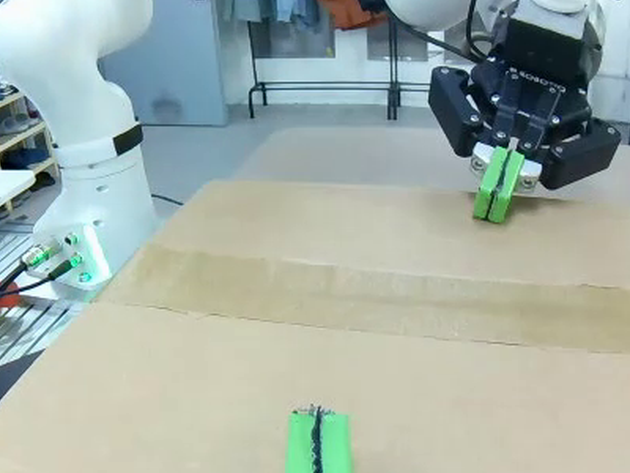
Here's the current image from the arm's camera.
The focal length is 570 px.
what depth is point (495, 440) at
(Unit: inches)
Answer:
around 6.6 inches
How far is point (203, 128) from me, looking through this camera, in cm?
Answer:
around 396.0 centimeters
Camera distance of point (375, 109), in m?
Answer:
around 4.154 meters
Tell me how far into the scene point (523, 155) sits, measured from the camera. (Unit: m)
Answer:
around 0.306 meters
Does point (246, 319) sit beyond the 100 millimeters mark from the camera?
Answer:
yes
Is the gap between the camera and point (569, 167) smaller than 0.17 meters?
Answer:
no
